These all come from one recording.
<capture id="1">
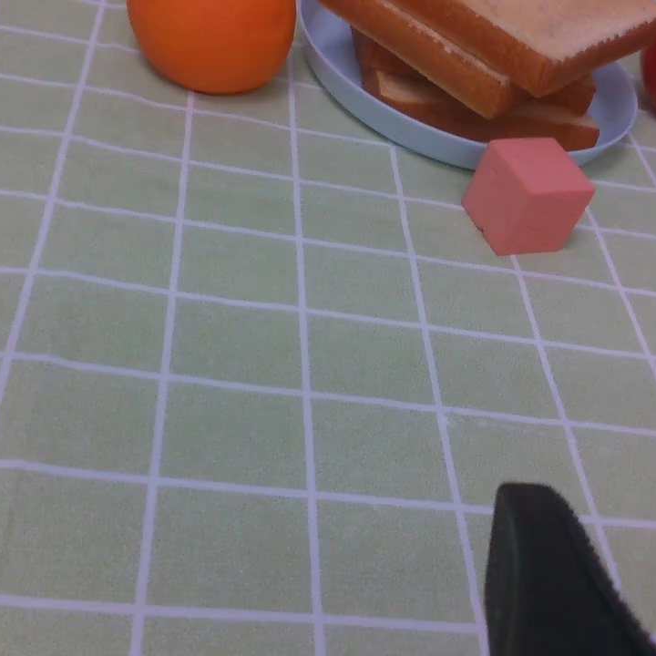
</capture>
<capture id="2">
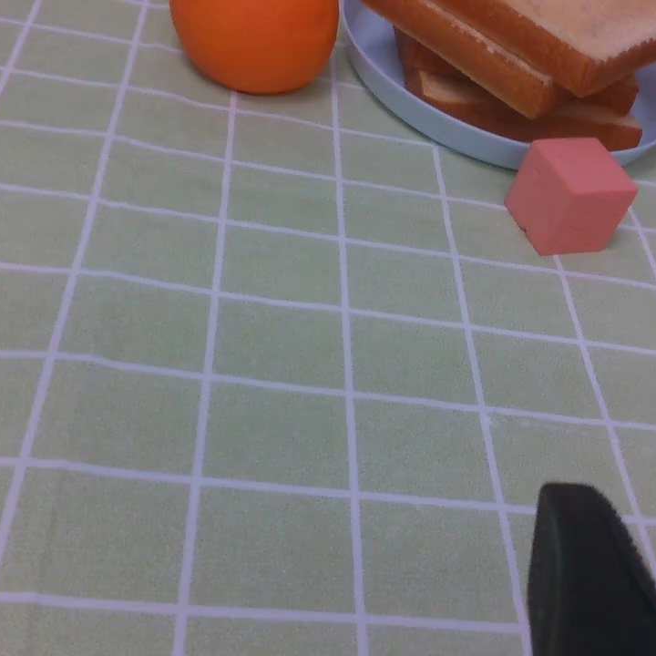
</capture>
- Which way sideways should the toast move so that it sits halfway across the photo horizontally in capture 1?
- left
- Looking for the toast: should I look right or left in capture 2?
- right
